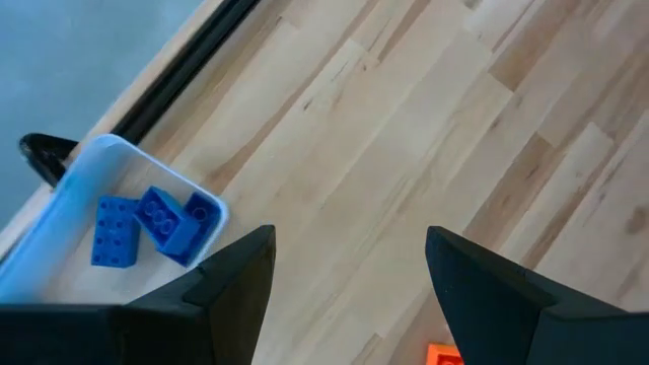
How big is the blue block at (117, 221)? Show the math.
True size ≈ 6.4 cm
Opposite edges: (112, 266), (121, 197)
Apparent size = √((121 - 112)² + (266 - 197)²) = 70 px
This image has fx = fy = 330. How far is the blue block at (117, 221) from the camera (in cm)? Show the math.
Distance from the camera = focal length × true size / apparent size = 330 × 6.4 / 70 = 30.2 cm
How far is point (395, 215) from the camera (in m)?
0.34
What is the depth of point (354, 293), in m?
0.34
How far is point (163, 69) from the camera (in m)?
0.32
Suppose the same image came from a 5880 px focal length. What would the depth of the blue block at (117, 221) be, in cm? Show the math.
Distance from the camera = focal length × true size / apparent size = 5880 × 6.4 / 70 = 537.6 cm
